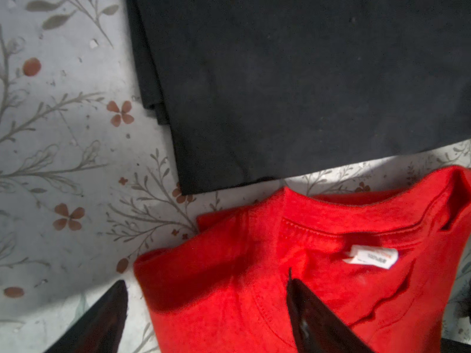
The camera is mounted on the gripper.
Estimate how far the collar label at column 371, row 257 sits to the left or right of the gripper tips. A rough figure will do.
Right: 10 cm.
